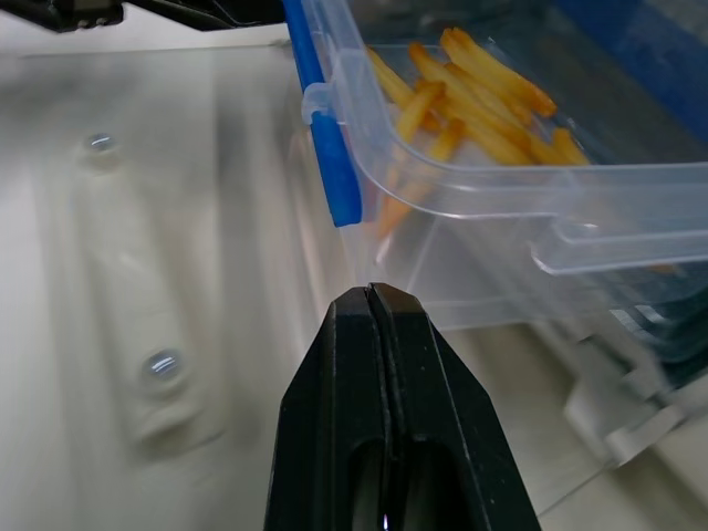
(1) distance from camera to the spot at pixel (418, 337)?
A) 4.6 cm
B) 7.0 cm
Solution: B) 7.0 cm
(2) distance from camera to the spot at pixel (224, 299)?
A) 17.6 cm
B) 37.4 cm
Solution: A) 17.6 cm
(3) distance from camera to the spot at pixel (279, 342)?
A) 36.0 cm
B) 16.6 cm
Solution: B) 16.6 cm
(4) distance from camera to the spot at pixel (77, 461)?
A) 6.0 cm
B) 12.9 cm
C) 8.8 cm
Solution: B) 12.9 cm
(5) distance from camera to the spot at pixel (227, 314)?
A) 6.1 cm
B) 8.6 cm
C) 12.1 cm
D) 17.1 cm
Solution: D) 17.1 cm
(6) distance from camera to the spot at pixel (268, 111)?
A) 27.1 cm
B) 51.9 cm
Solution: A) 27.1 cm
